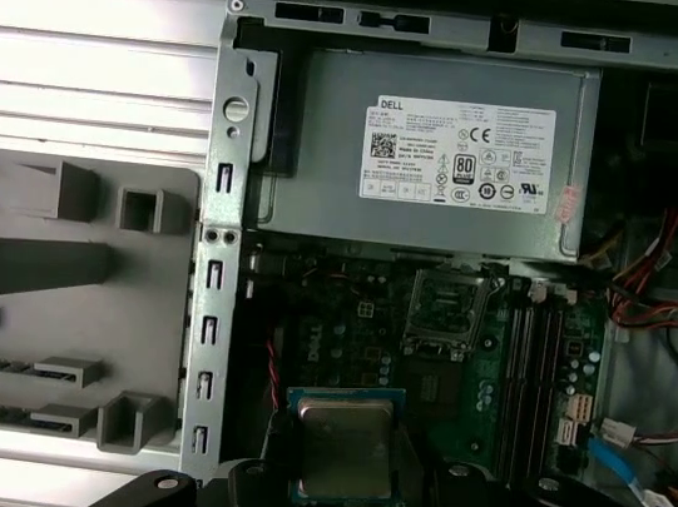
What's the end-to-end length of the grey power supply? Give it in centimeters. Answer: 12.0 cm.
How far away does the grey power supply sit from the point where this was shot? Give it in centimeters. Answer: 20.5 cm.
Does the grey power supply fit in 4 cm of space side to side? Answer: No.
